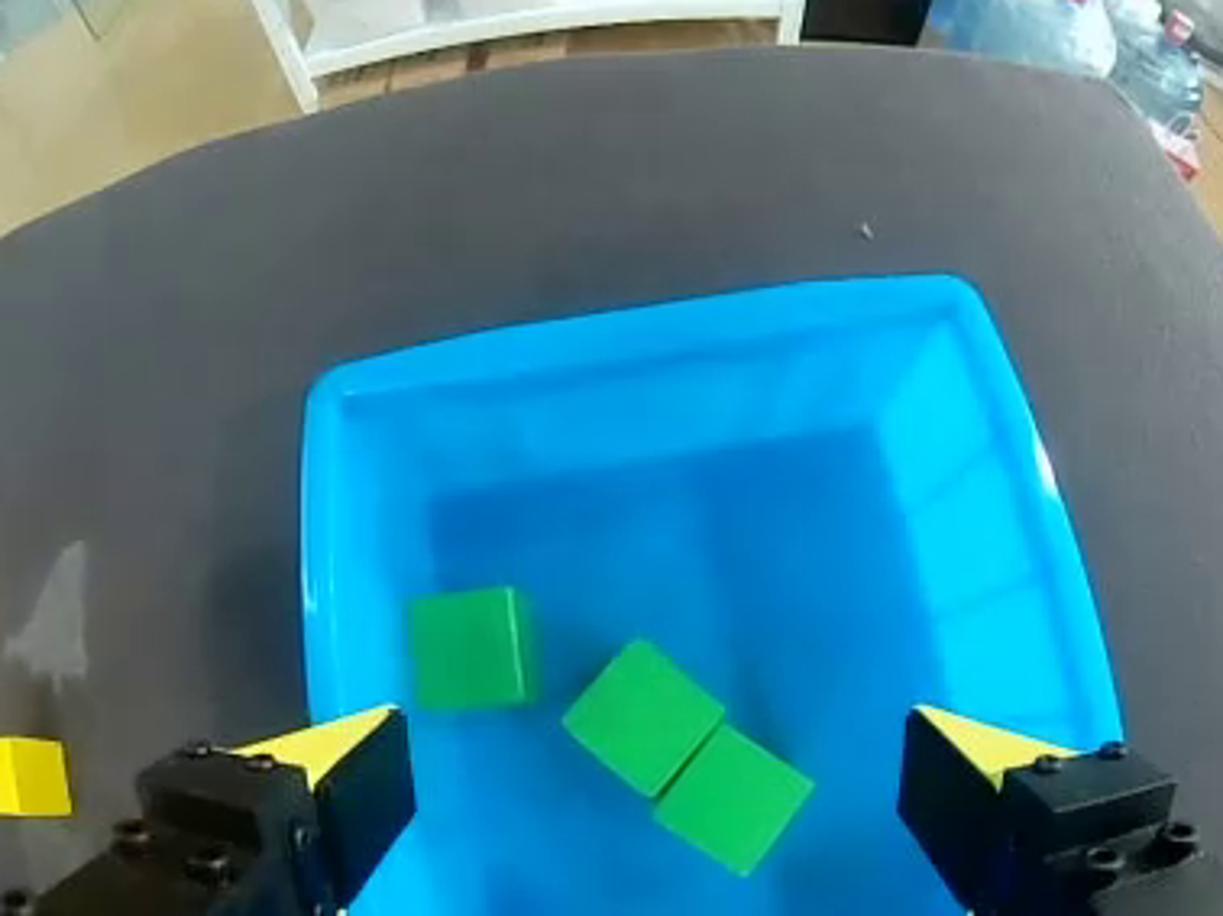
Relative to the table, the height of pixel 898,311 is three inches.
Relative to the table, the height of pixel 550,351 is three inches.
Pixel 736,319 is three inches above the table.
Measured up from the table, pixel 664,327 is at three inches.
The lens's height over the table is eight inches.
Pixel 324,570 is three inches above the table.
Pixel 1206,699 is zero inches above the table.
